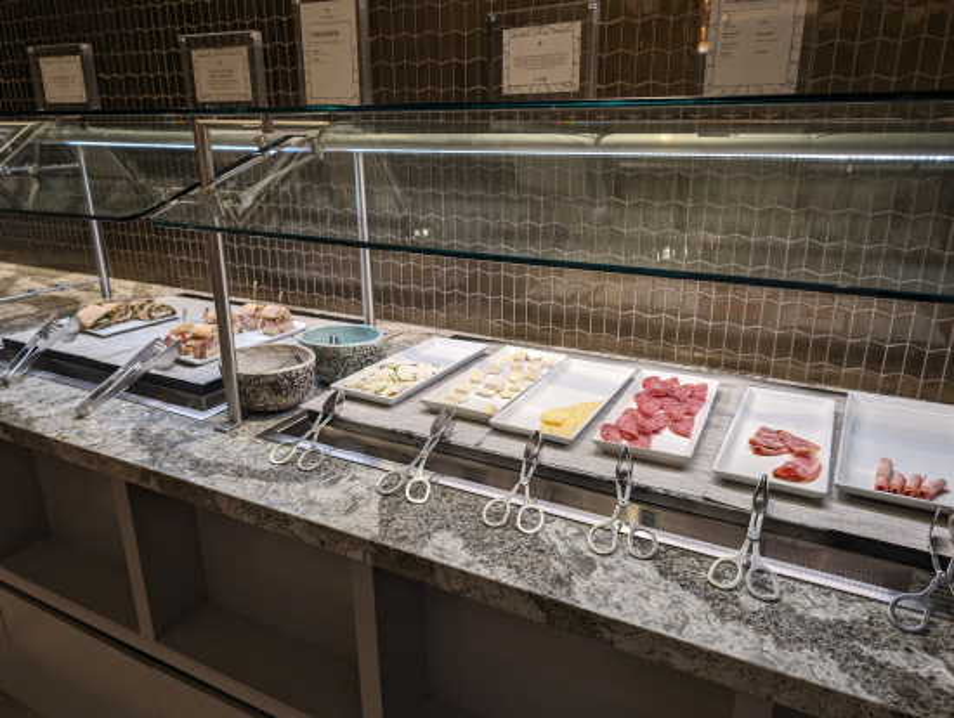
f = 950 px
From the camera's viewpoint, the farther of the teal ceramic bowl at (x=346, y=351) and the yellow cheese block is the teal ceramic bowl.
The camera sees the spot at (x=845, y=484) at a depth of one hundred fifty-two centimetres.
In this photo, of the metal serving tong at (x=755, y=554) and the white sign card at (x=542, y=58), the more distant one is the white sign card.
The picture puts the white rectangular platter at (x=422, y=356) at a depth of two hundred fourteen centimetres.
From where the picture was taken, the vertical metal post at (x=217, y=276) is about one hundred seventy-eight centimetres away.
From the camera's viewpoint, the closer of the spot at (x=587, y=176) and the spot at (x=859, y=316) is the spot at (x=587, y=176).
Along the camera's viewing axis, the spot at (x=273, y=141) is one hundred eighty-three centimetres out.
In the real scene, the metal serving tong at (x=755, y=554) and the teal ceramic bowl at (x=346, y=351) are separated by one hundred centimetres, point to point.
